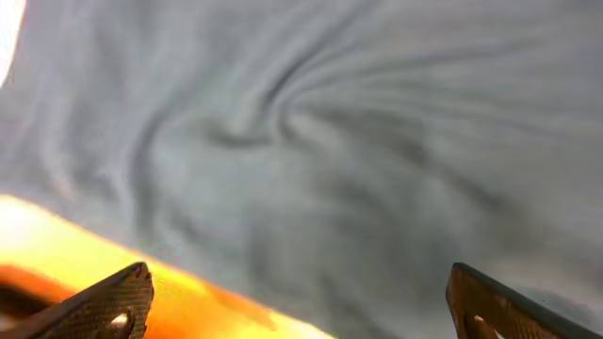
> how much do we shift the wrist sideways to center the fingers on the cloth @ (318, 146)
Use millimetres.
11 mm right.
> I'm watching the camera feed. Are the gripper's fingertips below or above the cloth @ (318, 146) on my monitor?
Below.
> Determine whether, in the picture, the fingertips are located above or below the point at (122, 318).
Above.
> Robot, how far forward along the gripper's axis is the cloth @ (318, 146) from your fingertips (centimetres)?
11.0 cm.
